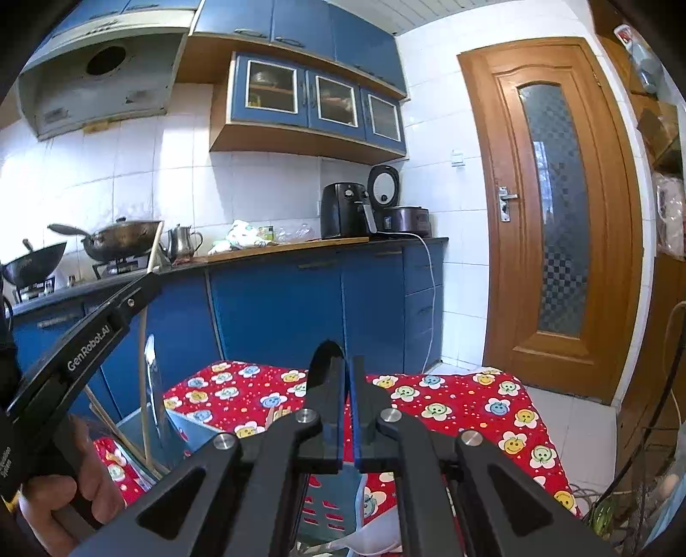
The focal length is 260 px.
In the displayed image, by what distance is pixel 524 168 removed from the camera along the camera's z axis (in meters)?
0.936

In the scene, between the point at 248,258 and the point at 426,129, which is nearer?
the point at 248,258

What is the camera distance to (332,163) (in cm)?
144.0

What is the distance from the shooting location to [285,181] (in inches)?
50.29

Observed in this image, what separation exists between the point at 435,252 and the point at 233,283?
3.535 ft

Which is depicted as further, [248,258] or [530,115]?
[530,115]

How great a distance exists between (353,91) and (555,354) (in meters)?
1.739

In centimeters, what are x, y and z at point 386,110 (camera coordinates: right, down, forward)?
(25.9, -112.9, 127.7)

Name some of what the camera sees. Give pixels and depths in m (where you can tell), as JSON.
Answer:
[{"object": "dark wok", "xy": [122, 242], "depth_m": 0.582}, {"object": "frosted glass panel", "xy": [553, 206]}, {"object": "blue container", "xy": [189, 429], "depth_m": 0.165}]

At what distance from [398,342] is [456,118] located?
1288 millimetres

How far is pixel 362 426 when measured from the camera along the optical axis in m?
0.074

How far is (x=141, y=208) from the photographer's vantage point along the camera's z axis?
839mm

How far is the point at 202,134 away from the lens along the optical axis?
0.950 m

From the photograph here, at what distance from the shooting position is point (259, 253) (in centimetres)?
71.0

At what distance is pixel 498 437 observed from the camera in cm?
23.5

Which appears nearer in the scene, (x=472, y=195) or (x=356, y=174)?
(x=472, y=195)

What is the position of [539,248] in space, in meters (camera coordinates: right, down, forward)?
(0.935, -0.234, 0.987)

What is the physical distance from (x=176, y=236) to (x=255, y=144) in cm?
56.4
